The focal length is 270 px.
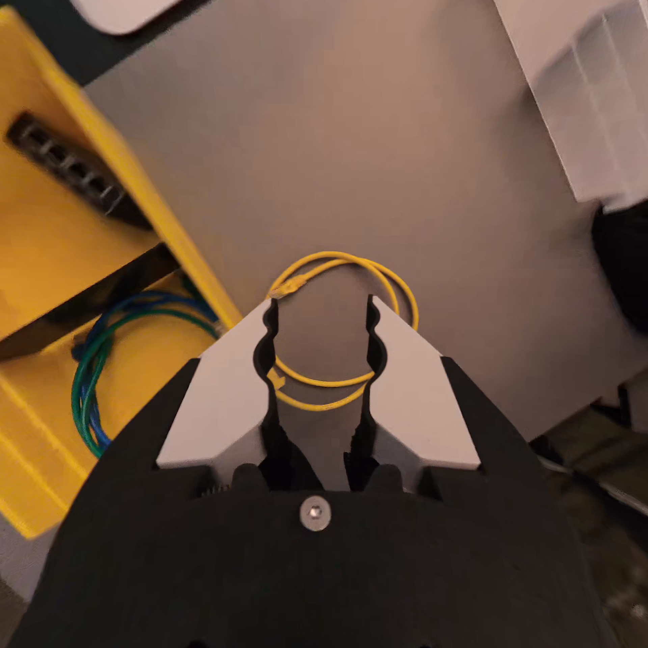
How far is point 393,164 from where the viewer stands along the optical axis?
0.284 meters

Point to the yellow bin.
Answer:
(115,140)

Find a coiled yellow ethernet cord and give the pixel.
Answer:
[350, 382]

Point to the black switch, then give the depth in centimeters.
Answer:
(70, 171), 20.4 centimeters

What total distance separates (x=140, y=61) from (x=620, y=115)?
42.7 cm

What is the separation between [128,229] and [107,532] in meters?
0.298

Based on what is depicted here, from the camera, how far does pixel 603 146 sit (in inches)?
9.95

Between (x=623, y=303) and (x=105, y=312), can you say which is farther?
(x=623, y=303)

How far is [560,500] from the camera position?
34.7 centimetres

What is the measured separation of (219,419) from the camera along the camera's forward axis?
72 millimetres

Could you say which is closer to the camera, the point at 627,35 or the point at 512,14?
the point at 627,35

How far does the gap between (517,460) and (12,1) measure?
1.576ft

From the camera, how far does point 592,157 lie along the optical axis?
0.873 feet

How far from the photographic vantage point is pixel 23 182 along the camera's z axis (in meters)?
0.246

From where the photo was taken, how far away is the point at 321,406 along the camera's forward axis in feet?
0.906

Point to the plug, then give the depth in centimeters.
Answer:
(288, 288), 28.1 centimeters

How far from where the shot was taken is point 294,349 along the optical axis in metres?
0.303

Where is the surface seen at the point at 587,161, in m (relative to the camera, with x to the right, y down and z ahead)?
(0.264, -0.162, 0.272)

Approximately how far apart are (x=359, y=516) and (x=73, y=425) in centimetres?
33.0

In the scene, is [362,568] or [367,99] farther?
[367,99]

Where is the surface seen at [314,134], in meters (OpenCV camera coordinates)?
(-0.010, -0.191, 0.274)
